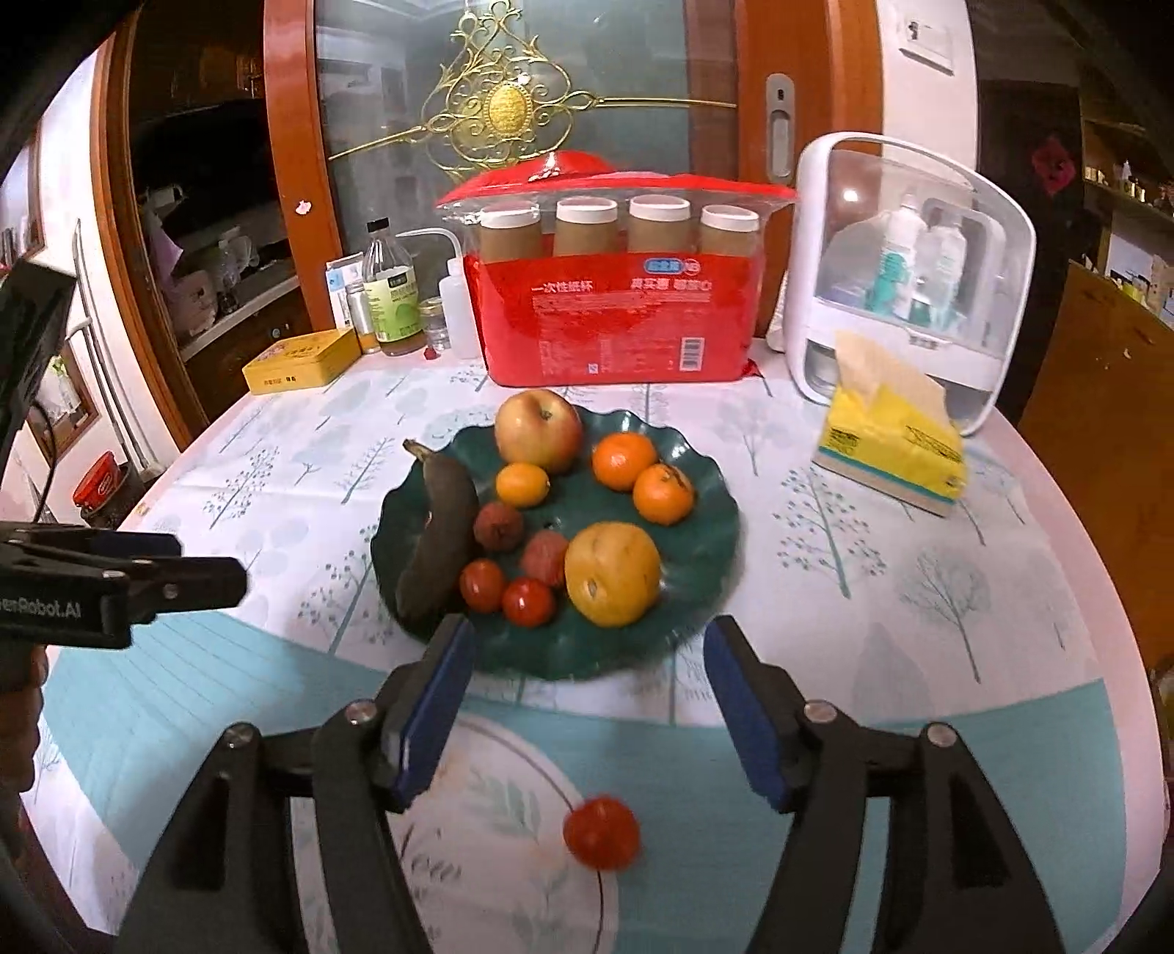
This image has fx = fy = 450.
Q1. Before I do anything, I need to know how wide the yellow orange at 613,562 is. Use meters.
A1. The real-world width of the yellow orange at 613,562 is close to 0.051 meters.

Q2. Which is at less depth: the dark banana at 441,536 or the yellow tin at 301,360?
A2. The nearer to the camera, of the dark banana at 441,536 and the yellow tin at 301,360, is the dark banana.

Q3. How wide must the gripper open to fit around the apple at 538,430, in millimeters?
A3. A grasp on the apple at 538,430 requires a jaw opening of about 65 millimeters.

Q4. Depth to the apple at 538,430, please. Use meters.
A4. The camera sees the apple at 538,430 at a depth of 0.309 meters.

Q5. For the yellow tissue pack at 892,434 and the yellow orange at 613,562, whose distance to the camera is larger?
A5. Ranking the yellow tissue pack at 892,434 and the yellow orange at 613,562 by depth, the farther comes out as the yellow tissue pack.

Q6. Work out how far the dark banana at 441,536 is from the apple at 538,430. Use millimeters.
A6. The distance of the dark banana at 441,536 from the apple at 538,430 is about 101 millimeters.

